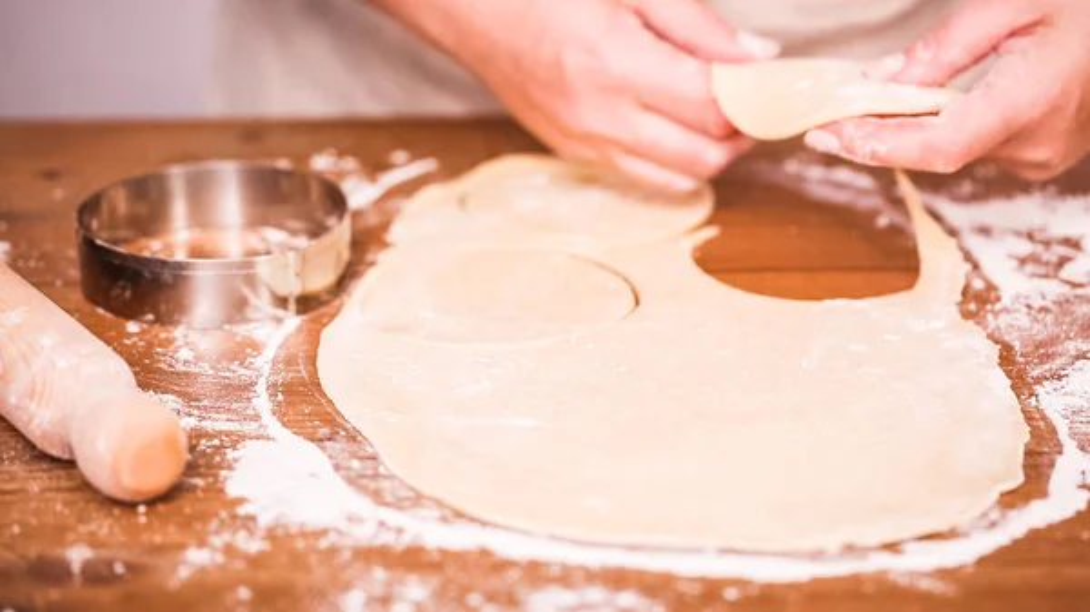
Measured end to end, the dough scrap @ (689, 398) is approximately 9.1 inches.
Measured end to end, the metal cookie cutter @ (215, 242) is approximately 4.1 inches.
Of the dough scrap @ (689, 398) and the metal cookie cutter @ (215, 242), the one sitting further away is the metal cookie cutter.
